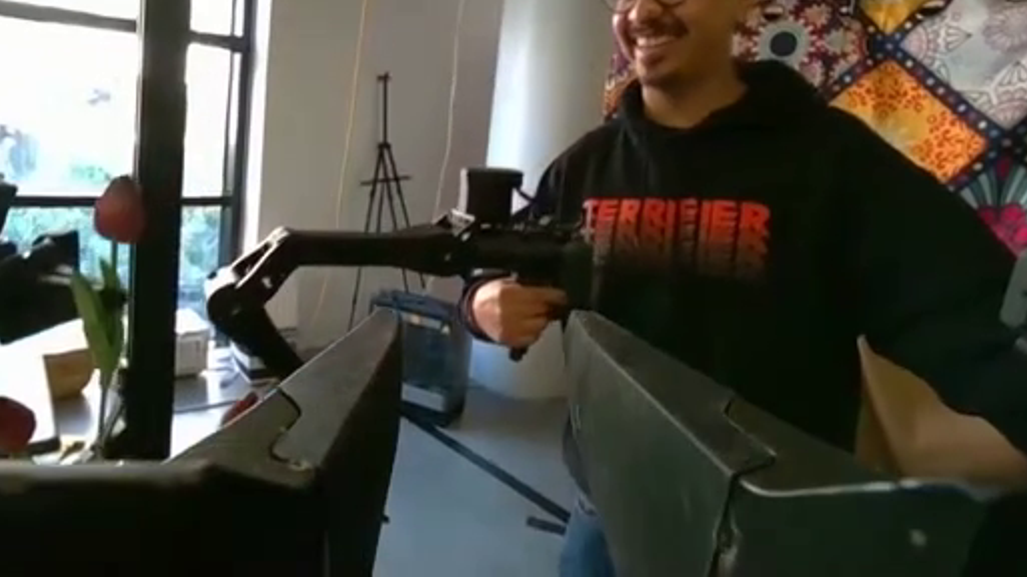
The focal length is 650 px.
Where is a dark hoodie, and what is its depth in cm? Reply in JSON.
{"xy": [787, 245], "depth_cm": 60.5}
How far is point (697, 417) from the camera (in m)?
0.07
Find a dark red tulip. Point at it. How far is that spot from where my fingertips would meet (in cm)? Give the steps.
Where the fingertips would meet: at (490, 336), depth ≈ 11.0 cm
Dark red tulip: at (119, 205), depth ≈ 55.3 cm
Ahead = object depth - fingertip depth = 55.3 - 11.0 = 44.3 cm
Right of the fingertips ≈ -27.7 cm
Down from the fingertips ≈ -3.4 cm
Distance = √(ahead² + right² + down²) = √(44.3² + (-27.7)² + (-3.4)²) = 52.4 cm
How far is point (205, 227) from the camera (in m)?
3.70
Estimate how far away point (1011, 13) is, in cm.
128.6
